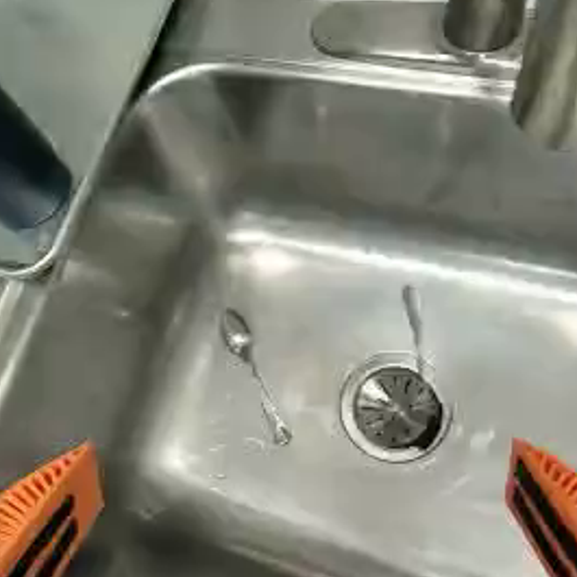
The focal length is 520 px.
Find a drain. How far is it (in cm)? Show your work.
Position in the image: (397, 414)
Edges: (366, 361), (417, 458)
Size in pixels = sqrt((417 - 366)^2 + (458 - 361)^2) = 110 px
Physical size: about 11.1 cm
Depth = focal length * physical size / size in pixels = 520 * 11.1 / 110 = 52.5 cm
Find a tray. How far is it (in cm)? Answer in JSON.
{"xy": [64, 11], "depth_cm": 47.6}
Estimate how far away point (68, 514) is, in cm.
16.2
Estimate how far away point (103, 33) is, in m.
0.453
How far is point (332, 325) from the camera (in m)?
0.572
